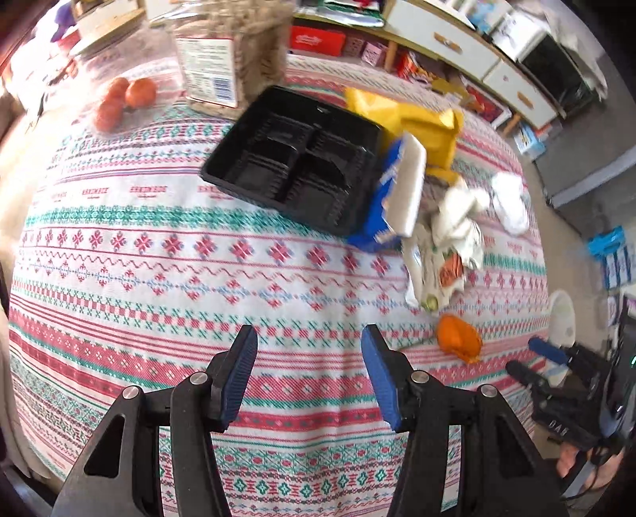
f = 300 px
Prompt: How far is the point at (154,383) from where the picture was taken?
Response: 6.8 inches

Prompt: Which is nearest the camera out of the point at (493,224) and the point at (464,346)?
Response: the point at (464,346)

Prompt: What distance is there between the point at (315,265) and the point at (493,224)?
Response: 9.5 inches

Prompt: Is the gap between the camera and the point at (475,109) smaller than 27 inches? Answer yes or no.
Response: no

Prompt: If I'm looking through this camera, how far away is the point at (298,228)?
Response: 8.8 inches

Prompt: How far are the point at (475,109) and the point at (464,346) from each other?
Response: 53.0 inches

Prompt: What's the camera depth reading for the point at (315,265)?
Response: 8.7 inches

